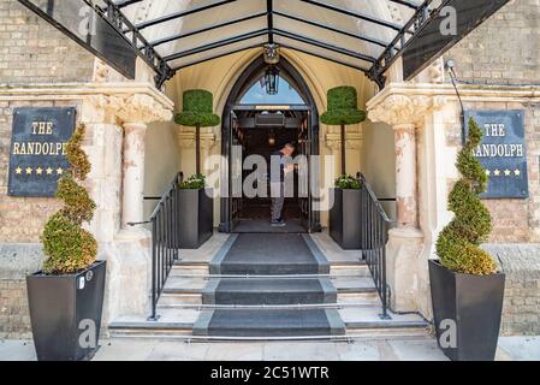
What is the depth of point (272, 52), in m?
3.789
